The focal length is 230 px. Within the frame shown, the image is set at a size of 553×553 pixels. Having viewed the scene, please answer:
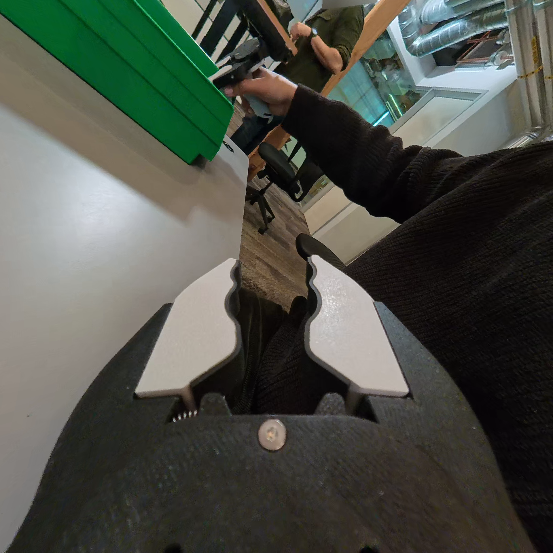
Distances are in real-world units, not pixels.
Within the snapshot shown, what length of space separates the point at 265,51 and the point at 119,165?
0.333 m

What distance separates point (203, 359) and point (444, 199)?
0.318 m

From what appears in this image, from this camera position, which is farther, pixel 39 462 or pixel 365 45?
pixel 365 45

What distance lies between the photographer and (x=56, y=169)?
175 mm

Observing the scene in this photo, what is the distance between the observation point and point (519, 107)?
2340 millimetres

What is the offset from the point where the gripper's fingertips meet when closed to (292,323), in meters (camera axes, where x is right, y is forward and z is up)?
(0.025, 0.218, -0.083)

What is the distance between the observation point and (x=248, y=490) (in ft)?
0.139

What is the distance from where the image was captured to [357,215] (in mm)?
2997

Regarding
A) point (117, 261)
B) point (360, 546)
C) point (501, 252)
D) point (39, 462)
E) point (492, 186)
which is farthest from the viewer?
point (492, 186)

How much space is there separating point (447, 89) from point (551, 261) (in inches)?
156.28

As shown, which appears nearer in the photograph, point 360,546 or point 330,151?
point 360,546

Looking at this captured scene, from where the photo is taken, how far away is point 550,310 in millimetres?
175

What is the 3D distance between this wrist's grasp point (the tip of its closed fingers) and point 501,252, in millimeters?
231

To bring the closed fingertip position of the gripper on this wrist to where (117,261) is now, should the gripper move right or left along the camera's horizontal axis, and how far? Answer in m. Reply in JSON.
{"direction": "left", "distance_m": 0.114}

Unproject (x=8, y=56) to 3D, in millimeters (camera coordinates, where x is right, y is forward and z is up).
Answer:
(-238, 206, 196)

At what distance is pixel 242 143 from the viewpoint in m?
1.608

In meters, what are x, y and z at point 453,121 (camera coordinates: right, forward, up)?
(1.894, 2.483, 1.654)

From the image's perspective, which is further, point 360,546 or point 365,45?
point 365,45

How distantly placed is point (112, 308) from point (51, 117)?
0.626ft

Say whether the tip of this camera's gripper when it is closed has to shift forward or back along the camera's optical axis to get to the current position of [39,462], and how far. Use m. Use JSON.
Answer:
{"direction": "back", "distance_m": 0.052}

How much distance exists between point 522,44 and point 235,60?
9.507 ft

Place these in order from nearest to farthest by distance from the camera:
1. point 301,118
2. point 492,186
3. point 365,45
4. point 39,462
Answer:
point 39,462, point 492,186, point 301,118, point 365,45

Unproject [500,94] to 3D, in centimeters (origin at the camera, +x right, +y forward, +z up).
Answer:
(221.4, 229.4, 179.8)

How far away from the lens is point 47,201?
0.155 meters

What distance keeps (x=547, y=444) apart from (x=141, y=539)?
0.235m

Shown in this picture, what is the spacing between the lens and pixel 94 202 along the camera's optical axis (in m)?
0.183

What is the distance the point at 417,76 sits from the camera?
132.89 inches
